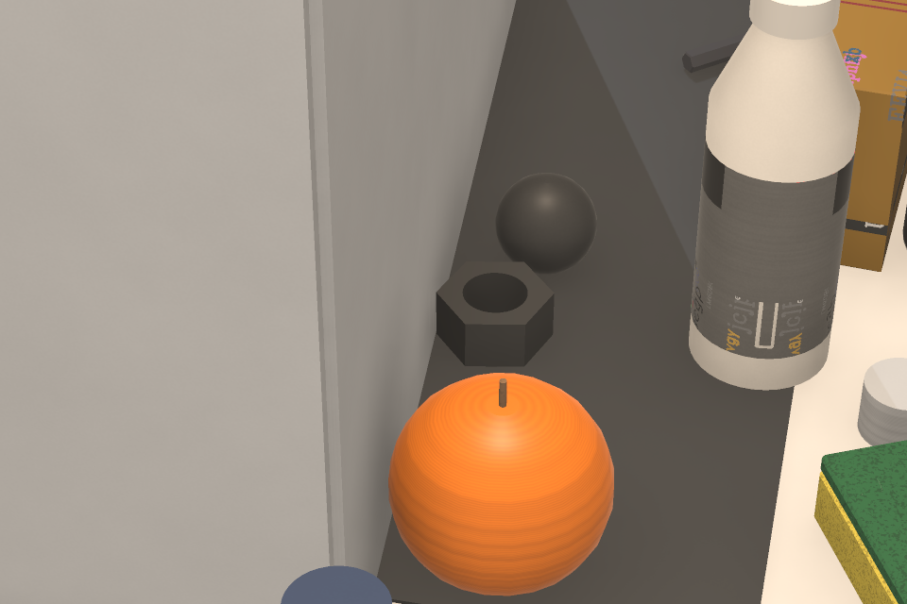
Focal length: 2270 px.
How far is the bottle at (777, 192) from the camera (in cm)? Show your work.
Physical span ~ 5.1 cm
Opposite edges: (701, 186), (847, 199)
Apparent span = sqrt((847 - 701)**2 + (199 - 186)**2) = 147 px
Depth = focal length * physical span / apparent span = 2270 * 5.1 / 147 = 78.8 cm
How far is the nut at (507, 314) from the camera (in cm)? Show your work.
Physical span ~ 4.4 cm
Opposite edges: (436, 314), (553, 314)
Apparent span = 553 - 436 = 117 px
Depth = focal length * physical span / apparent span = 2270 * 4.4 / 117 = 85.4 cm
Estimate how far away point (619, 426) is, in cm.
82.5
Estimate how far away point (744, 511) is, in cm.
79.0
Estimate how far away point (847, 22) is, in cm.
88.7
